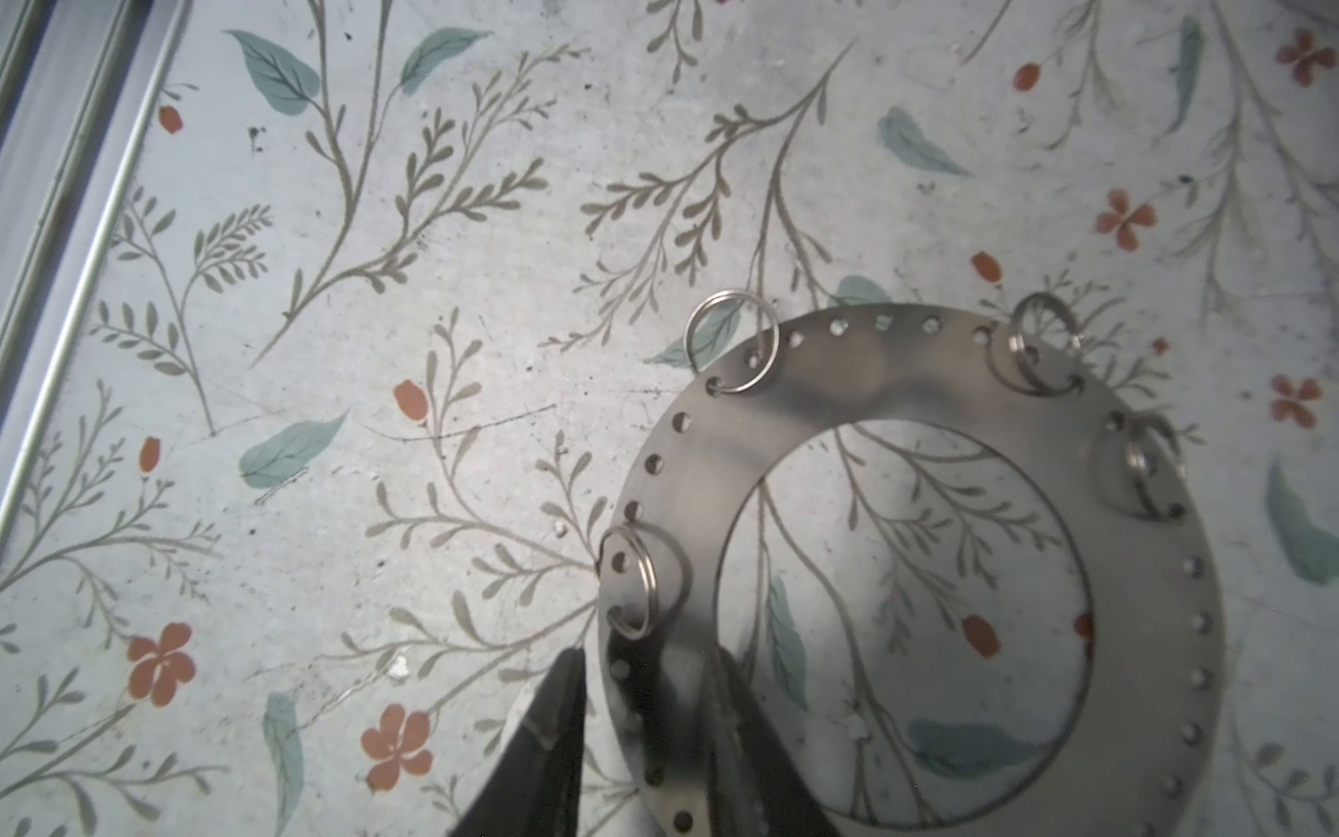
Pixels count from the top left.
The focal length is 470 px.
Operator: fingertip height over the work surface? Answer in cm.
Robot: 1.8
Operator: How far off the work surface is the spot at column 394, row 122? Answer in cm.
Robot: 0.0
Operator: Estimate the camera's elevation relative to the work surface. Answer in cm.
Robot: 11.7
